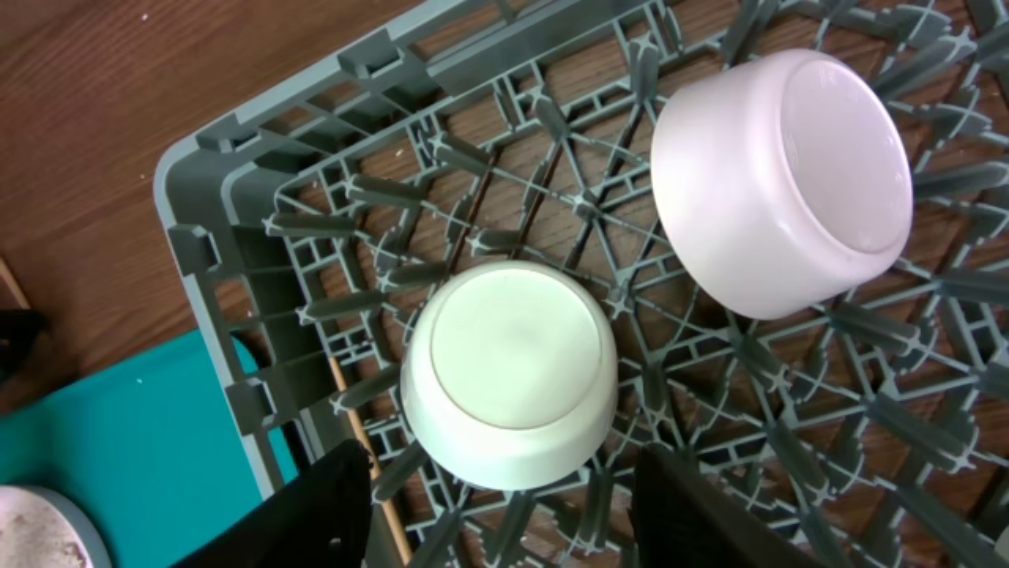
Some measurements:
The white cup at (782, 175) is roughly 10.5 cm across.
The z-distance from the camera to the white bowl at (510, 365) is 23.7 cm.
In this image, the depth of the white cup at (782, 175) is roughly 18.2 cm.
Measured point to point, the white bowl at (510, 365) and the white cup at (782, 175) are 13.5 cm apart.
